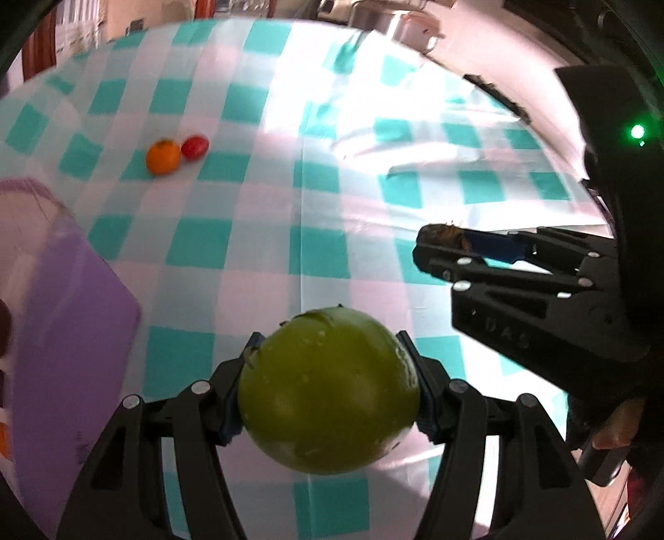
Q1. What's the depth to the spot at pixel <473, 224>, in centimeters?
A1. 28.9

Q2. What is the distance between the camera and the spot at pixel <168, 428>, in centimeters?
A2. 6.1

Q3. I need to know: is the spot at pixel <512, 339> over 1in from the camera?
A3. yes

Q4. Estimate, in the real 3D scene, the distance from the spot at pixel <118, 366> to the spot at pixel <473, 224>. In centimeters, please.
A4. 40.0

